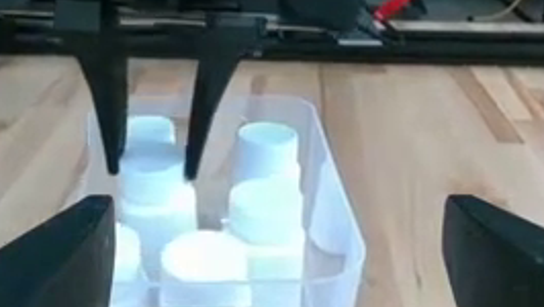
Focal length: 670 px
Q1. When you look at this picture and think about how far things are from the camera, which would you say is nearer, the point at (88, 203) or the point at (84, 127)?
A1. the point at (88, 203)

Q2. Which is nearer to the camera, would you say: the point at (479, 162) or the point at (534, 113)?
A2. the point at (479, 162)

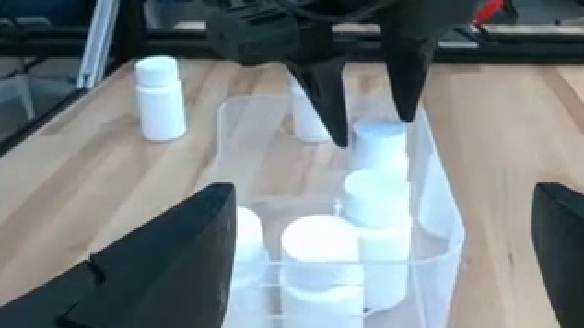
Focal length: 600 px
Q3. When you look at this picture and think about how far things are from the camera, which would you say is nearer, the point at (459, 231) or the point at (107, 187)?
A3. the point at (459, 231)

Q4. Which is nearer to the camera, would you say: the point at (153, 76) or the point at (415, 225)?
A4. the point at (415, 225)

